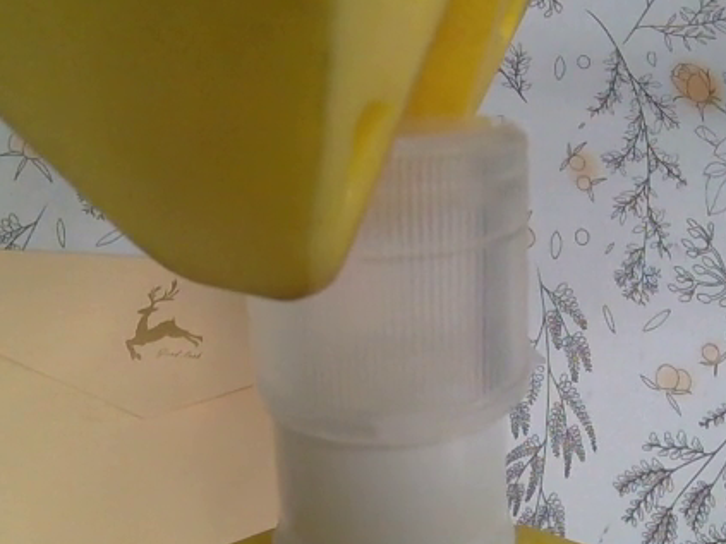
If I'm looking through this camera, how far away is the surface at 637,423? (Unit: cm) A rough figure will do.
23 centimeters
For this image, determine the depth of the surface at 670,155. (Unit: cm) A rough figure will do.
27 centimeters
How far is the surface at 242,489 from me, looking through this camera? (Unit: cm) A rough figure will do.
22 centimeters
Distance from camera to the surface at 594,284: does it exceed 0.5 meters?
no
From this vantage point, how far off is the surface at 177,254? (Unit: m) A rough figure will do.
0.05 meters
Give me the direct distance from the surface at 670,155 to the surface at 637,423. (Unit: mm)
111 millimeters
